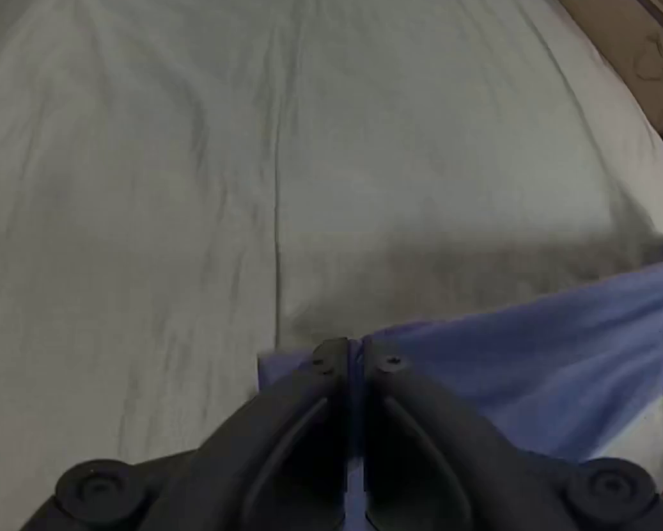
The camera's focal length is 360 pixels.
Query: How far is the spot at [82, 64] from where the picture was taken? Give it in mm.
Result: Somewhere near 291 mm.
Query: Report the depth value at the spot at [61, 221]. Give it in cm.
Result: The camera is 24.2 cm from the spot at [61, 221].
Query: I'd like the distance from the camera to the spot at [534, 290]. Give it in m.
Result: I'd estimate 0.325 m.
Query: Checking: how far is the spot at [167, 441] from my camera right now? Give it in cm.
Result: 21.7 cm from the camera.
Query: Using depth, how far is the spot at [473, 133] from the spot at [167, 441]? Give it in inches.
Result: I get 16.7 in.
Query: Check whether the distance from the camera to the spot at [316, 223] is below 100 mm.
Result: no
